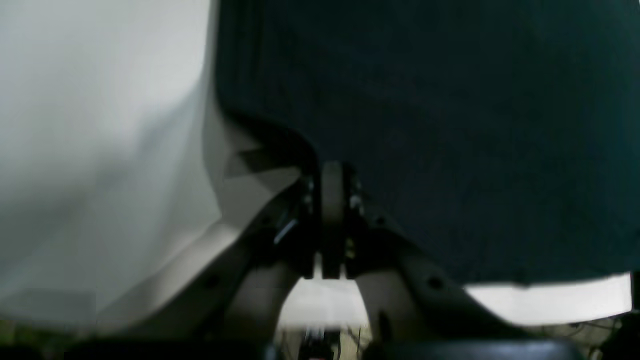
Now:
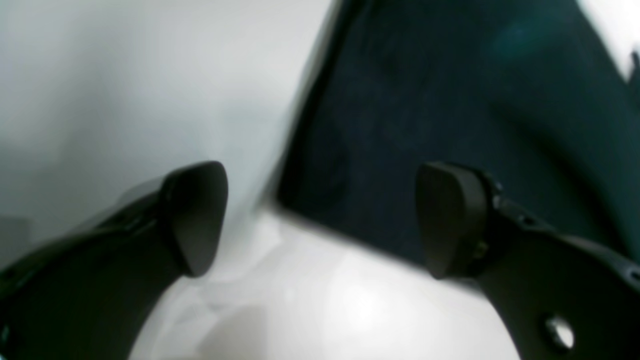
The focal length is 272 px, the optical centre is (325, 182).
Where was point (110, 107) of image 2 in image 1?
out of view
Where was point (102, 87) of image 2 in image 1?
out of view
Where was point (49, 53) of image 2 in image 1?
out of view
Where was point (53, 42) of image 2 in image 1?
out of view
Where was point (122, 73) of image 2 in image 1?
out of view
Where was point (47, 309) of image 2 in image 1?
on the gripper
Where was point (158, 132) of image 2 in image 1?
out of view
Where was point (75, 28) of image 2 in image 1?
out of view
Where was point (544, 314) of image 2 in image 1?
on the gripper
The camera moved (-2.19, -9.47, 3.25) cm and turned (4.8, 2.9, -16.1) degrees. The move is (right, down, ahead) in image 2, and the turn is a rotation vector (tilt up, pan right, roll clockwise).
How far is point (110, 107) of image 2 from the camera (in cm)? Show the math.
Match in image 1: out of view, so can't triangulate
Depth by eye ≈ 9.9 cm
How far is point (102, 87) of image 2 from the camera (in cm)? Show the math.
Match in image 1: out of view, so can't triangulate
Depth by eye ≈ 9.9 cm
